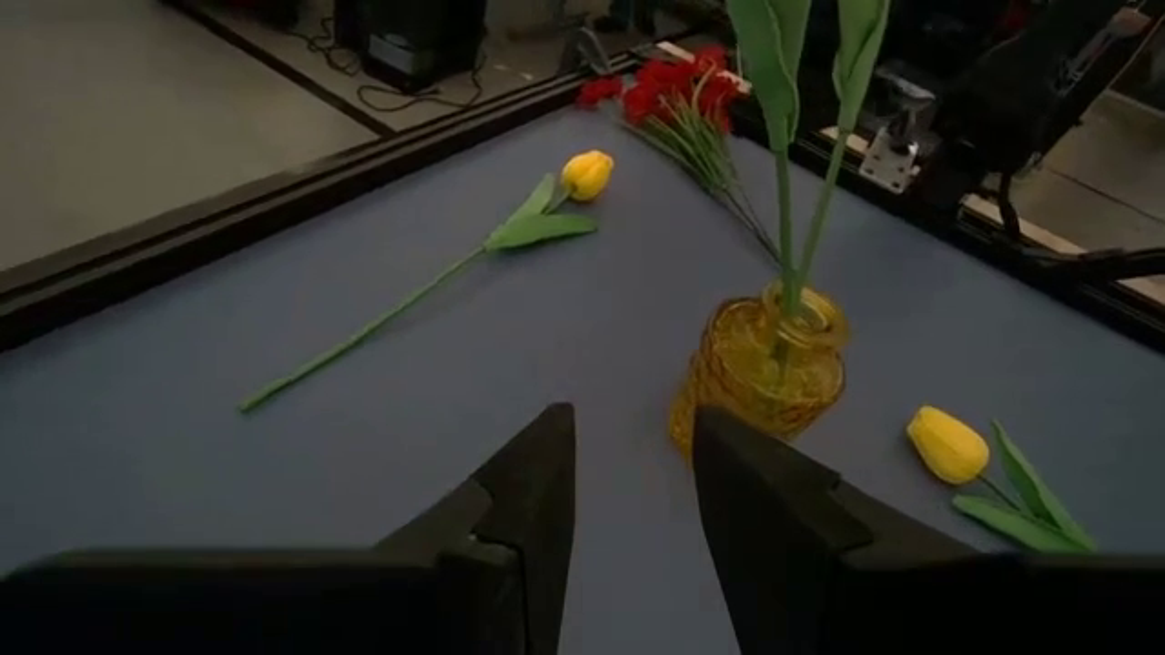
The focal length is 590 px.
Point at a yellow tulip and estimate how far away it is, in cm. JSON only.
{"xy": [952, 446], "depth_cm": 35.5}
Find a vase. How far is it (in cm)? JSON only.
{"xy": [767, 370], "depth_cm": 27.8}
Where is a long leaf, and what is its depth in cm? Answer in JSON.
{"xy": [1016, 526], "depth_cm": 34.2}
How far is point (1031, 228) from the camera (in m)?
0.657
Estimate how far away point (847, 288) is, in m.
0.501
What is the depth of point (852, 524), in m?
0.063
